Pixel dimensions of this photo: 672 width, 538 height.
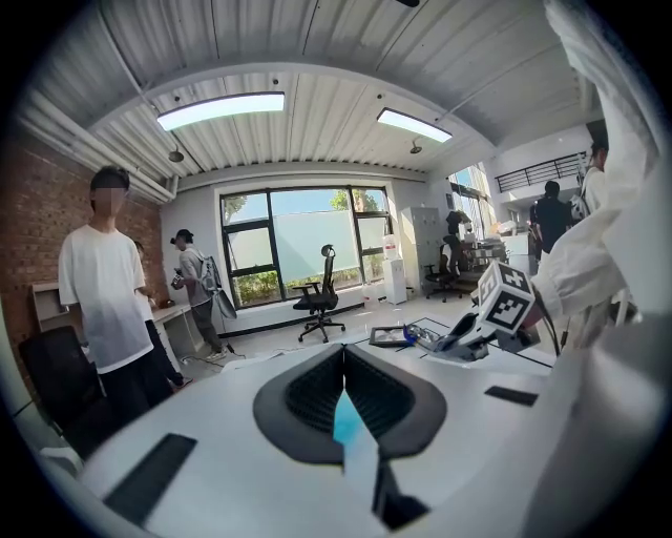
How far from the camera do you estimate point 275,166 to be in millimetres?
2412

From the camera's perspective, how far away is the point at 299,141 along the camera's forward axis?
200.9 centimetres

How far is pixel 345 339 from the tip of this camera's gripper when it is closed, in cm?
46.6

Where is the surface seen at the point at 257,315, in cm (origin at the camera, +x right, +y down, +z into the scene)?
(-143.7, 79.4, 253.2)

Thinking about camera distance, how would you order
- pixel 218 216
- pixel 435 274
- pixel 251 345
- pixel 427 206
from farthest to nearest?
pixel 427 206 > pixel 435 274 > pixel 218 216 > pixel 251 345

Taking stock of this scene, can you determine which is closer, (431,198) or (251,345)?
(251,345)

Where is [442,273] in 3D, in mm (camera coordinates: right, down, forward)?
(2051, 73, 2898)

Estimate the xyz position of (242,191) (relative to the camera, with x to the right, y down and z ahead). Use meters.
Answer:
(-1.868, -1.487, 2.565)

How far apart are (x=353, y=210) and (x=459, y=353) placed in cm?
342.4

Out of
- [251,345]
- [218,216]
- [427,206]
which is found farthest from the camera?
[427,206]

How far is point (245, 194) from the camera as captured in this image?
261.4cm

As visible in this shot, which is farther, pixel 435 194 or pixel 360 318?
pixel 435 194

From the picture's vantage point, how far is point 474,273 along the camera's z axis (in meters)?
2.944

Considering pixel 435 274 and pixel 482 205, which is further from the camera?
pixel 482 205

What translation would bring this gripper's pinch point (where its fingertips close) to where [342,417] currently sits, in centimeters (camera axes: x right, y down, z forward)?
(-0.4, 21.0, 11.4)

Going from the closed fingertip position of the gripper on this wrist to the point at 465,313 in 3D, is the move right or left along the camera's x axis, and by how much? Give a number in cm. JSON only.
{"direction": "right", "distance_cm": 26.2}

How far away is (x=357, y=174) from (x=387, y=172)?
746 mm

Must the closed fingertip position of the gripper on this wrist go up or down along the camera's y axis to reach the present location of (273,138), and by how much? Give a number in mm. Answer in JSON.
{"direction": "up", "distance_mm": 1945}

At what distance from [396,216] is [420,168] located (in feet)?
4.916

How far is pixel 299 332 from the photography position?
2.366m

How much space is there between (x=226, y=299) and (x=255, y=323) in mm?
915

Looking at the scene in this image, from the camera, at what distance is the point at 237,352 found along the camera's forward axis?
184.9 centimetres

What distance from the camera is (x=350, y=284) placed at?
11.173 ft

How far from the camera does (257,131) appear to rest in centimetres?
158.9

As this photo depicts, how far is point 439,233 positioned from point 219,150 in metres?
4.412

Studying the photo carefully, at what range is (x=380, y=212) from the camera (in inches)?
141.39

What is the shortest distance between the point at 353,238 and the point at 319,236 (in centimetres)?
73.6
